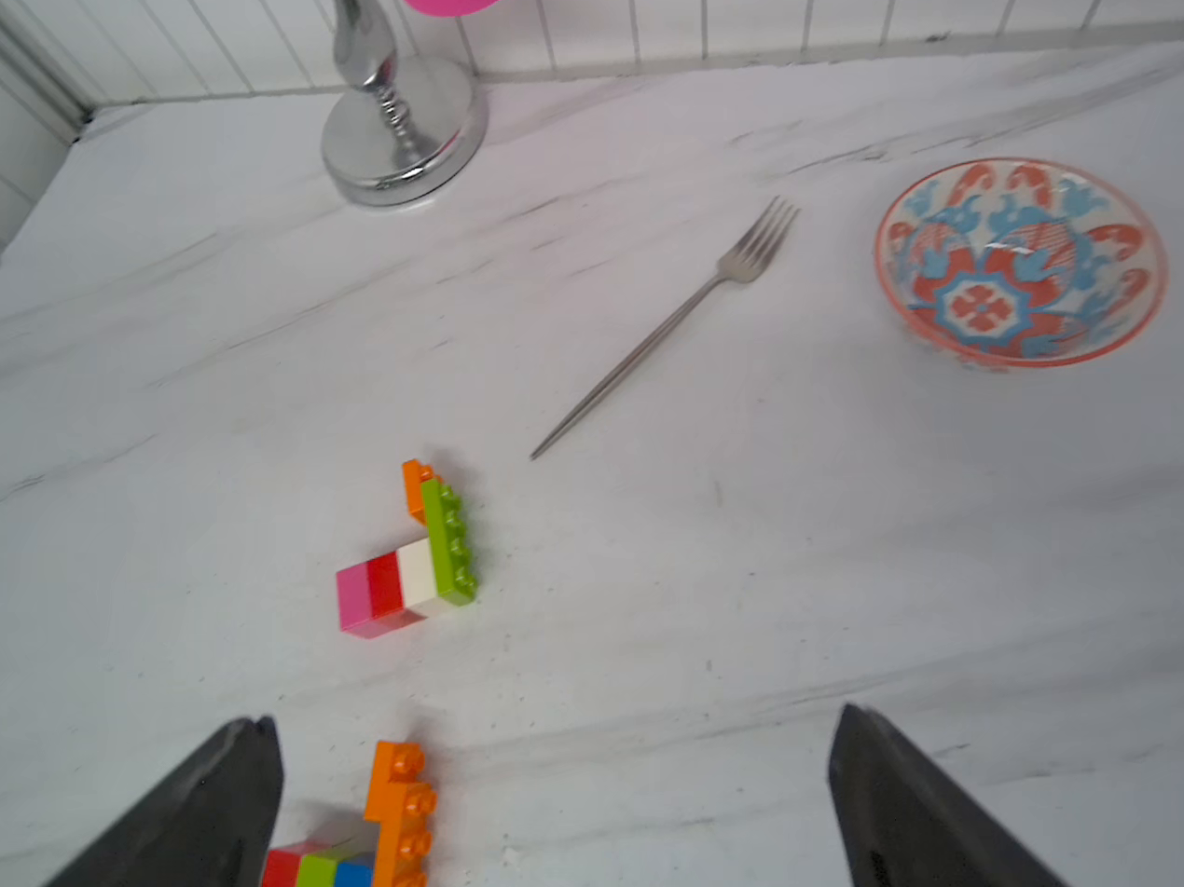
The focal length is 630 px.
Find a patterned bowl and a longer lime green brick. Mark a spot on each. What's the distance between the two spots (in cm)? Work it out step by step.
Patterned bowl: at (1018, 253), depth ≈ 34.8 cm
Longer lime green brick: at (453, 568), depth ≈ 34.1 cm
Offset across the image ≈ 35.2 cm
Depth offset = 34.8 - 34.1 = 0.7 cm
Straight-line distance = √(offset across the image² + depth offset²) = √(35.2² + 0.7²) = 35.2 cm
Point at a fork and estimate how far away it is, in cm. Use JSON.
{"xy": [745, 262], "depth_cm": 41.3}
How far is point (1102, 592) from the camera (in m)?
0.292
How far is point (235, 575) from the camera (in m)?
0.407
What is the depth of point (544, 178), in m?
0.498
